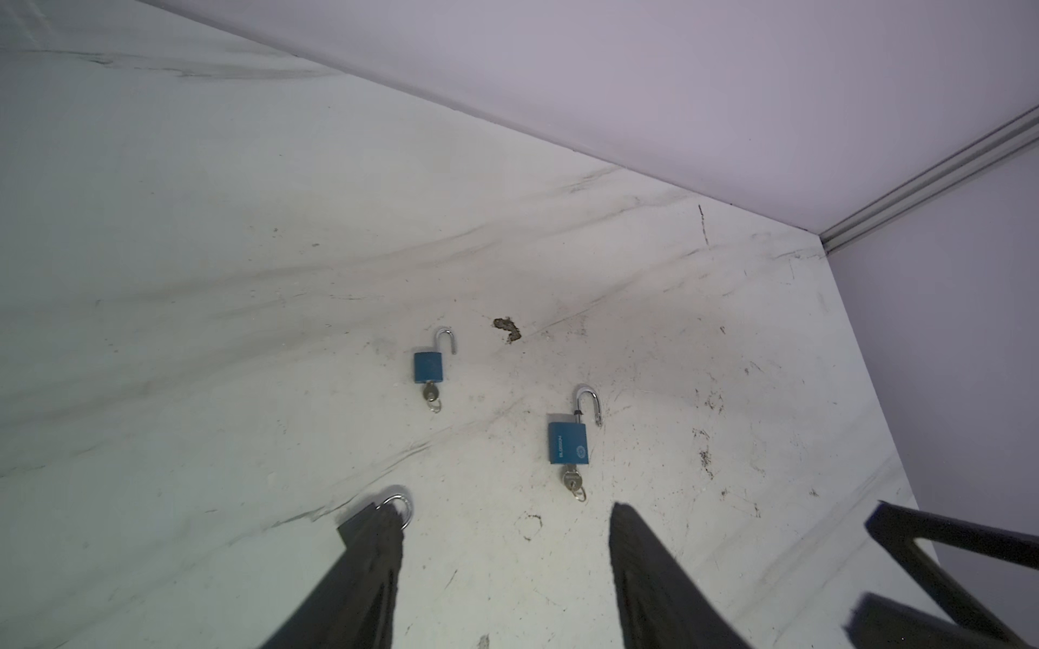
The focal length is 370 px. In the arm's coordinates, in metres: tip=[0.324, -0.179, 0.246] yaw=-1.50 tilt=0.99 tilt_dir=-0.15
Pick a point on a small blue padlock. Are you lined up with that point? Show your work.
Small blue padlock: pixel (427, 359)
Spot straight below the gripper: (412, 529)
Error right in the image ≈ -0.003 m
Error up in the image ≈ 0.126 m
Image right, in the arm's axes = (cos(yaw), sin(yaw)) = (cos(-1.50), sin(-1.50)) = (0.071, -0.997)
Image up, in the arm's axes = (-sin(yaw), cos(yaw)) = (0.997, 0.071)
Move = error right × image right + error up × image up = -0.003 × (0.071, -0.997) + 0.126 × (0.997, 0.071) = (0.125, 0.012) m
Goal = tip + move = (0.324, -0.179) + (0.125, 0.012) = (0.449, -0.167) m
Distance to move = √(0.125² + 0.012²) = 0.126 m
Lined up (within 0.02 m)? 0.126 ≥ 0.02, so no
